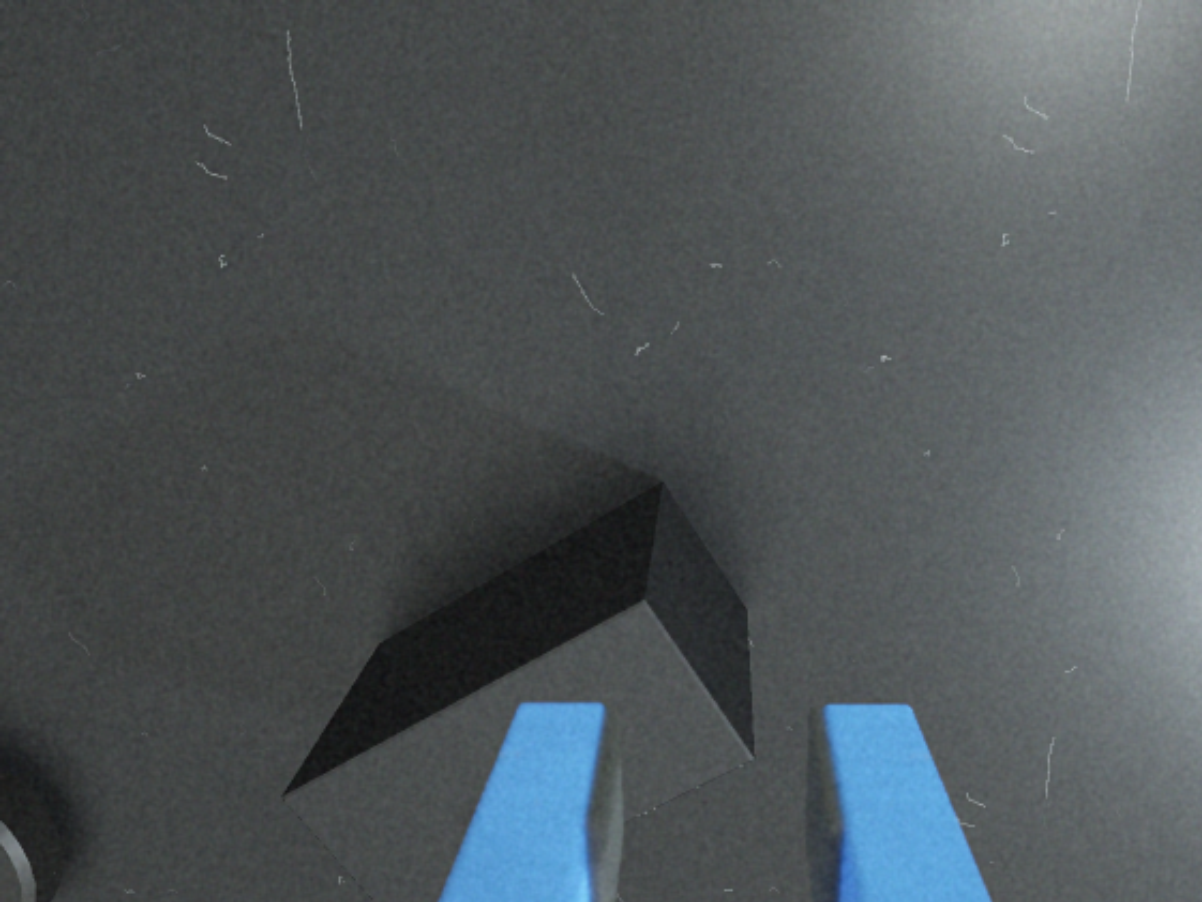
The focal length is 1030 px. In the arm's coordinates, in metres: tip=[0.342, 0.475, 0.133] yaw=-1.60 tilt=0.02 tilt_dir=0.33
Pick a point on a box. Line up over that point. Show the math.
Box: at (532, 641)
Spot straight below the gripper: (718, 351)
Gap right in the image ≈ -0.047 m
Gap up in the image ≈ -0.059 m
Image right, in the arm's axes = (cos(yaw), sin(yaw)) = (cos(-1.60), sin(-1.60)) = (-0.029, -1.000)
Image up, in the arm's axes = (-sin(yaw), cos(yaw)) = (1.000, -0.029)
Move = gap right × image right + gap up × image up = -0.047 × (-0.029, -1.000) + (-0.059) × (1.000, -0.029) = (-0.058, 0.049) m
Target = tip + move = (0.342, 0.475) + (-0.058, 0.049) = (0.284, 0.524) m
Distance to move = √((-0.058)² + 0.049²) = 0.076 m
Already lined up (within 0.02 m)? 0.076 ≥ 0.02, so no
